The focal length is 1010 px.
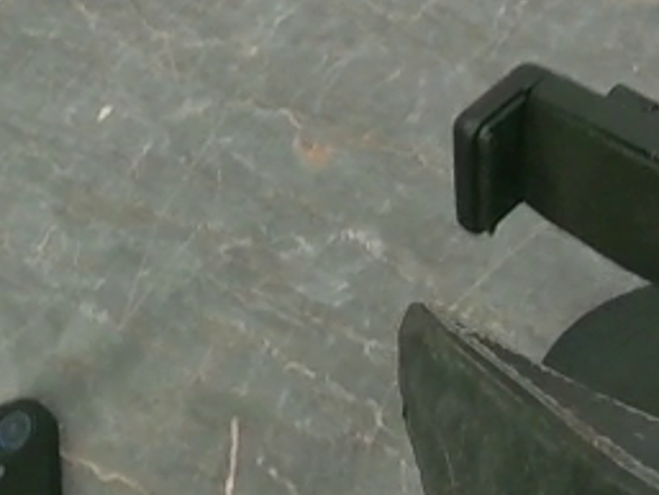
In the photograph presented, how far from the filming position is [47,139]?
52.5cm

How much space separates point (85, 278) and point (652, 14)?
27.9 cm

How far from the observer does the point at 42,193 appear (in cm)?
50.4

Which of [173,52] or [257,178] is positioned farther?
[173,52]

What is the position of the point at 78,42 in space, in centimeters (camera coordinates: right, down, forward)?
(-14.5, -11.9, 56.3)

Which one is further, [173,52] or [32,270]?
[173,52]

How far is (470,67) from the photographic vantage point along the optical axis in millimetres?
474

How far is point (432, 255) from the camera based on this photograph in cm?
42.6

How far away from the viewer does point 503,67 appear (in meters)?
0.469

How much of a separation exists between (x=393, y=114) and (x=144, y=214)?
126mm

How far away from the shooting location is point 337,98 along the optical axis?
1.595 feet

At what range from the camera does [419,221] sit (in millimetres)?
436

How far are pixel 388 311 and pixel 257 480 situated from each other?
0.085 metres

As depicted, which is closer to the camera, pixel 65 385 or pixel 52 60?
pixel 65 385

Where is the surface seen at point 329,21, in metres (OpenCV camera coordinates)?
(-0.001, -0.116, 0.516)

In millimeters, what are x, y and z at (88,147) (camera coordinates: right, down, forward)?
(-126, -52, 512)

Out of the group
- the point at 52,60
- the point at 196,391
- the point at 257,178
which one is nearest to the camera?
the point at 196,391

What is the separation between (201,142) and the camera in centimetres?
49.4

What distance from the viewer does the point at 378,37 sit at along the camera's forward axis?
50.0 cm

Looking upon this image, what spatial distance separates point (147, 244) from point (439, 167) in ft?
0.450

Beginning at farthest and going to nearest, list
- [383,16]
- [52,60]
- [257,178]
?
[52,60]
[383,16]
[257,178]

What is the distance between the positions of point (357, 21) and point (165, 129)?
0.111 meters

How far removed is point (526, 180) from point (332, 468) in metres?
0.192
